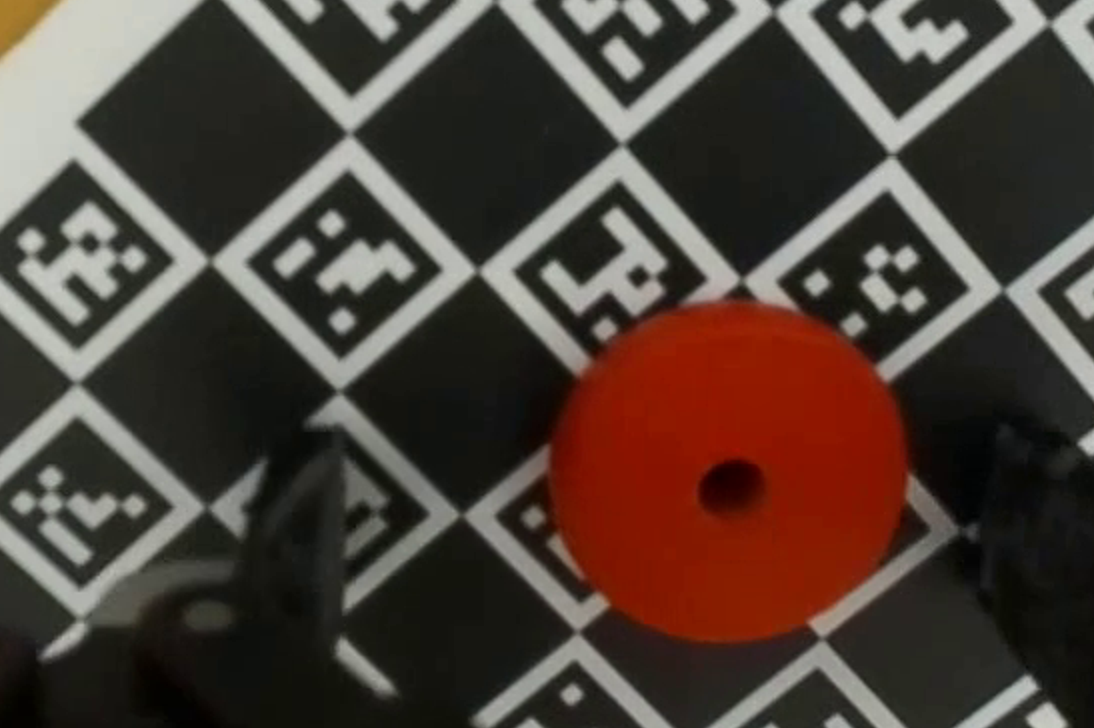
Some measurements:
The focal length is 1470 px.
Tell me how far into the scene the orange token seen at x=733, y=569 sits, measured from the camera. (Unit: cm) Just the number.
15.5
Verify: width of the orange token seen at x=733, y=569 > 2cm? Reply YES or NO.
YES
